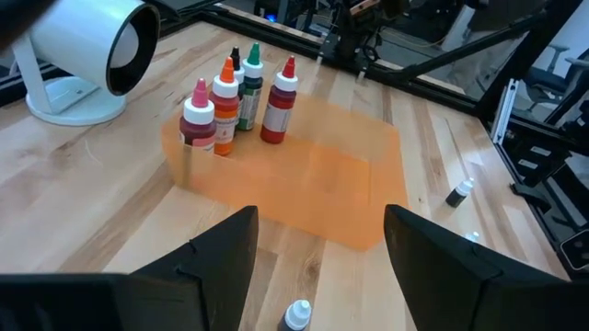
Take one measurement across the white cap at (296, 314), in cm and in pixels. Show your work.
True size ≈ 1.8 cm
Edge pixels: (286, 312), (310, 317)
Size in pixels = √((310 - 286)² + (317 - 312)²) = 25 px
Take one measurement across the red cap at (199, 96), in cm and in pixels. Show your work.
True size ≈ 2.4 cm
Edge pixels: (199, 79), (199, 107)
Size in pixels = 107 - 79 = 28 px
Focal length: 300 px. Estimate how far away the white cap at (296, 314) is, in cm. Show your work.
Depth = focal length × true size / size in pixels = 300 × 1.8 / 25 = 21.6 cm
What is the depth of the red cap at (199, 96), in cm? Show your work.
Depth = focal length × true size / size in pixels = 300 × 2.4 / 28 = 25.7 cm
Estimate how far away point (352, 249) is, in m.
0.320
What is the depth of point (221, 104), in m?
0.324
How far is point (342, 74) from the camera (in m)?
0.704
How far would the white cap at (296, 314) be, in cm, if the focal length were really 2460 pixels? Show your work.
Depth = focal length × true size / size in pixels = 2460 × 1.8 / 25 = 177.1 cm
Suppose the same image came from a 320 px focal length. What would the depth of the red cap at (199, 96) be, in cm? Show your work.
Depth = focal length × true size / size in pixels = 320 × 2.4 / 28 = 27.4 cm
